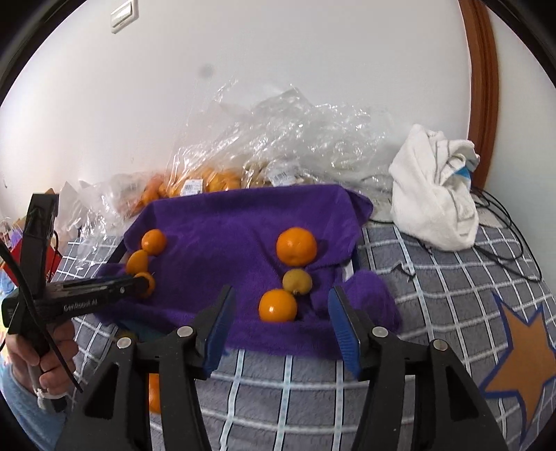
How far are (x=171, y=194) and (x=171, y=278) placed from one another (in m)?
0.232

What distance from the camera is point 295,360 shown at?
0.158m

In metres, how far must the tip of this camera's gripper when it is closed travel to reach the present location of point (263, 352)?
0.075

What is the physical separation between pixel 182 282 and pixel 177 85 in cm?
40.4

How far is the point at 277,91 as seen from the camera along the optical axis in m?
0.345

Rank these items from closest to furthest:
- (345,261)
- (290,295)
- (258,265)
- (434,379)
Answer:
(434,379), (290,295), (345,261), (258,265)

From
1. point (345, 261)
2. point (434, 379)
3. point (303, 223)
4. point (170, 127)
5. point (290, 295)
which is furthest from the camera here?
point (170, 127)

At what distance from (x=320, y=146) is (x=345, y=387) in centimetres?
35.1

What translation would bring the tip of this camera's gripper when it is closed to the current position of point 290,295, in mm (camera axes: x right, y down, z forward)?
(6, 14, 49)

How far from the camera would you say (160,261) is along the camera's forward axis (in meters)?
0.262

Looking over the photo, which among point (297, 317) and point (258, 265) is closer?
point (297, 317)

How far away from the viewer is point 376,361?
0.062m

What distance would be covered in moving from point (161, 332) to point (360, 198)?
296 millimetres

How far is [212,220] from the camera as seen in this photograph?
1.039 feet

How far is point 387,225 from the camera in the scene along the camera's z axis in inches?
10.40

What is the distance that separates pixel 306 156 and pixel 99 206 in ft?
1.469

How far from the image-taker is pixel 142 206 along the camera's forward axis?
379 millimetres

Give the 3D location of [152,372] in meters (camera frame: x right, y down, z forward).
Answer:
(-0.052, 0.054, 0.061)

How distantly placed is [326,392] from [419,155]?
28.8 cm

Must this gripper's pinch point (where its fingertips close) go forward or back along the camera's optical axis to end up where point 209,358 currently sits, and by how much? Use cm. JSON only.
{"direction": "back", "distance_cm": 6.3}

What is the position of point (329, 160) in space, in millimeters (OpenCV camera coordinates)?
(83, -133, 353)

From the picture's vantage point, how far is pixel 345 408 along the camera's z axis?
0.118 metres

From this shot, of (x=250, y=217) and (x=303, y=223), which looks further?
(x=250, y=217)

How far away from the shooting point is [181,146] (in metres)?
0.386

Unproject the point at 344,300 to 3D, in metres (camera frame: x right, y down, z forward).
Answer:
(0.030, 0.031, 0.098)

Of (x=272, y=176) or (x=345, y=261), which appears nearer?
(x=345, y=261)

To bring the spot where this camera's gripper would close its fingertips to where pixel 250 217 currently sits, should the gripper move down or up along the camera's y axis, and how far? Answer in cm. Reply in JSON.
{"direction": "up", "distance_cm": 6.4}
